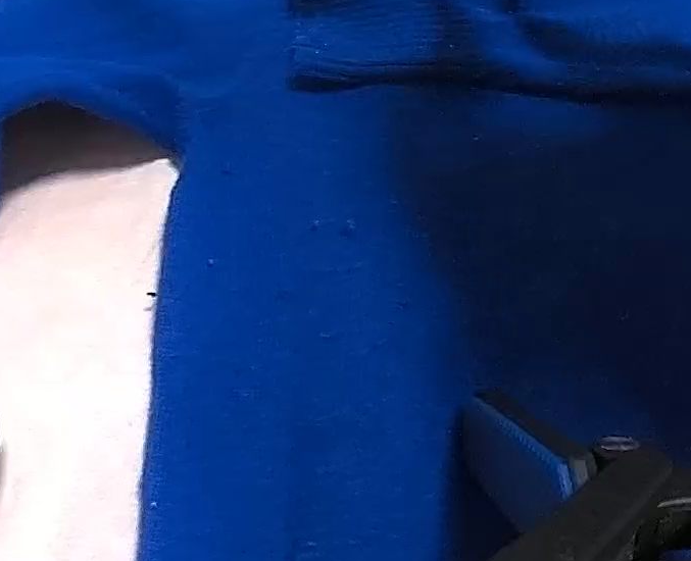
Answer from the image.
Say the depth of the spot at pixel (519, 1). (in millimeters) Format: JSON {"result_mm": 240}
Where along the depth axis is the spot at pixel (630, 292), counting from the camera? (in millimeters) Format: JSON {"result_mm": 177}
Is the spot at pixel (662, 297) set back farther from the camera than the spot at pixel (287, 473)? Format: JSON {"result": true}
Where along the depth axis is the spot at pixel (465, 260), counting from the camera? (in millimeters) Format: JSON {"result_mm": 184}
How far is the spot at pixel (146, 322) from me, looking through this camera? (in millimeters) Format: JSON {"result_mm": 185}
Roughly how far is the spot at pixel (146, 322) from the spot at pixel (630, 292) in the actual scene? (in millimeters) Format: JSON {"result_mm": 119}
